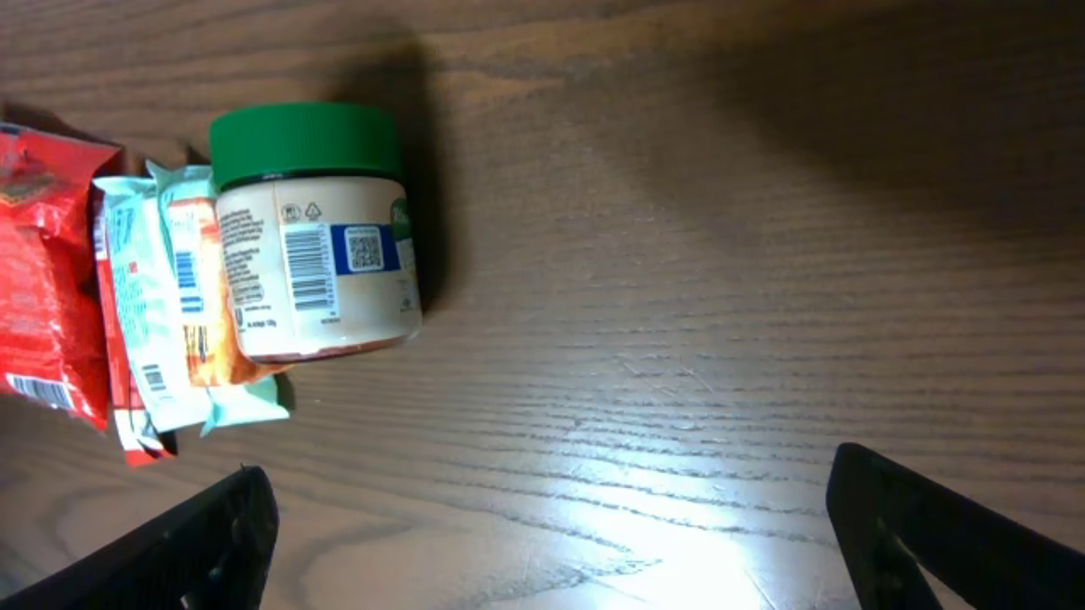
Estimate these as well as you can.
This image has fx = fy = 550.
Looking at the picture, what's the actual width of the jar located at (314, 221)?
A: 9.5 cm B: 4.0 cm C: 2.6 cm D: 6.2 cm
D
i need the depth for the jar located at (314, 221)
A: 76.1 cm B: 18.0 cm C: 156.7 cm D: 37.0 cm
B
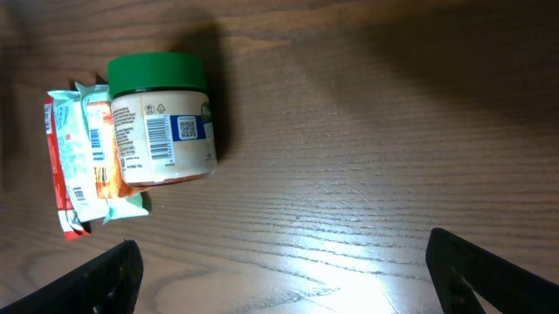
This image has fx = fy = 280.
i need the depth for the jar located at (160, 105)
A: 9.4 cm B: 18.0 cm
B
